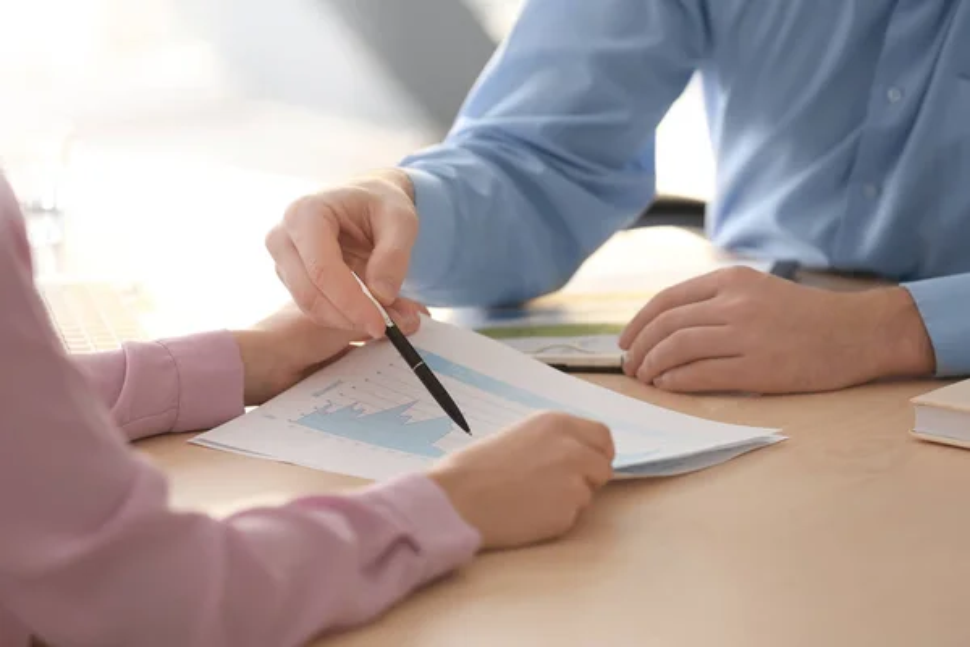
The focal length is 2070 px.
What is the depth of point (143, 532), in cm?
84.1
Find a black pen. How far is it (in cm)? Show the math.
Location: (417, 364)
Edge pixels: (354, 274), (469, 434)
Apparent span = √((469 - 354)² + (434 - 274)²) = 197 px
Real span ≈ 11.1 cm
Distance from the camera = focal length · real span / apparent span = 2070 · 11.1 / 197 = 116.6 cm
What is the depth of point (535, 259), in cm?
148.3
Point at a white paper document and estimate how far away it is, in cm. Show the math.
Location: (489, 397)
Edge pixels: (193, 440), (780, 435)
Apparent span = √((780 - 193)² + (440 - 435)²) = 587 px
Real span ≈ 32.8 cm
Distance from the camera = focal length · real span / apparent span = 2070 · 32.8 / 587 = 115.7 cm
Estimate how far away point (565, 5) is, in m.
1.54
